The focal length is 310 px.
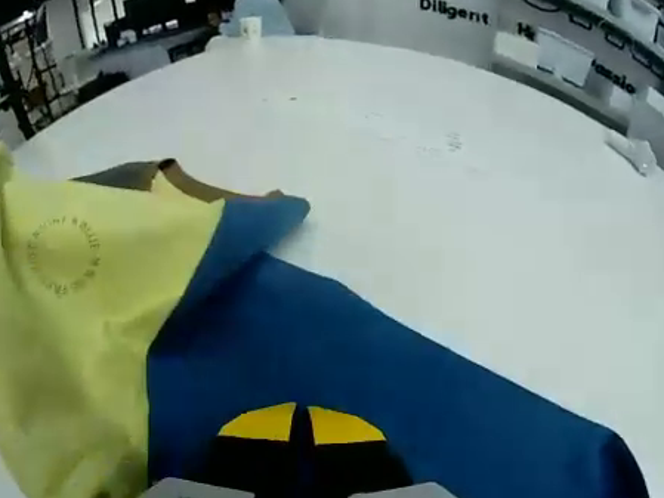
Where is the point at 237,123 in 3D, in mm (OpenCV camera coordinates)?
(-97, -135, 303)

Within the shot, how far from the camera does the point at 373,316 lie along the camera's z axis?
5.51 inches

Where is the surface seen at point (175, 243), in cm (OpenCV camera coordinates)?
(-7.3, -0.3, 13.4)

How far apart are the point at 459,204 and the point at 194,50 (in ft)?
7.28

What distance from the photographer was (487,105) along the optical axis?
40.4 cm

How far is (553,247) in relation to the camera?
0.19 metres

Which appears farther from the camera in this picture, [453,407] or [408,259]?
[408,259]

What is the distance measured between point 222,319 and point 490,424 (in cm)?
13.1

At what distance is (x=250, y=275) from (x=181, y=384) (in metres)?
0.07

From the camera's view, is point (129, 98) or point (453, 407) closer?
point (453, 407)

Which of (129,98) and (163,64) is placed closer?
(129,98)

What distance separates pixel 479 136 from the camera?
311mm

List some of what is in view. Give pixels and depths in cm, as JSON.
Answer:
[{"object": "white tabletop", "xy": [471, 188], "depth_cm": 23.4}]

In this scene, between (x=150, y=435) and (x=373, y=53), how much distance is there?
755mm

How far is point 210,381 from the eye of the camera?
0.11m

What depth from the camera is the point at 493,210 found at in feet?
0.71

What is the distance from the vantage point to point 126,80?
1.79m

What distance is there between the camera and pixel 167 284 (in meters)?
0.13
